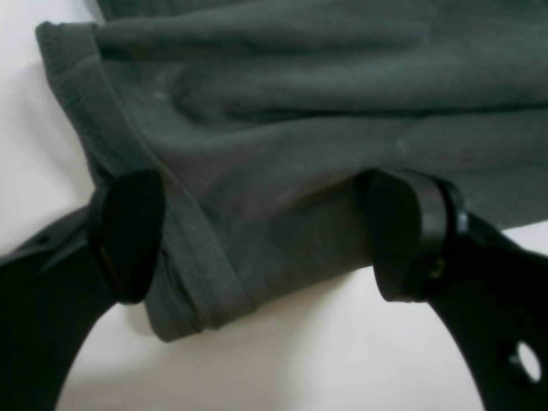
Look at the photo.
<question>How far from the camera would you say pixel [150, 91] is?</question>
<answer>Around 0.114 metres.</answer>
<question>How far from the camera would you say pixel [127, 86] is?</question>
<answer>Around 0.113 metres.</answer>
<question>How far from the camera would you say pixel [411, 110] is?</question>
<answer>Around 0.111 metres.</answer>
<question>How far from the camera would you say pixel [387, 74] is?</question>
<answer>Around 0.107 metres.</answer>
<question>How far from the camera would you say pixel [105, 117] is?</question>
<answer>Around 0.109 metres.</answer>
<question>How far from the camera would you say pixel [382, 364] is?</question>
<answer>Around 0.128 metres.</answer>
